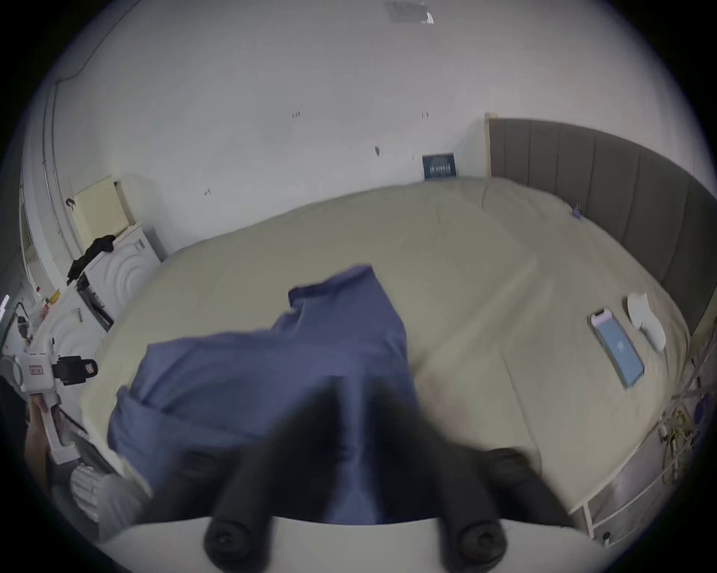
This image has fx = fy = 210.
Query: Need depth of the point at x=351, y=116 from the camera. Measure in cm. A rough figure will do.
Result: 79 centimetres.
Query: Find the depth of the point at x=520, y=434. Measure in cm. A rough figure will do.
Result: 15 centimetres.
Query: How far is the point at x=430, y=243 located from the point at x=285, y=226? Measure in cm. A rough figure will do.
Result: 63 centimetres.
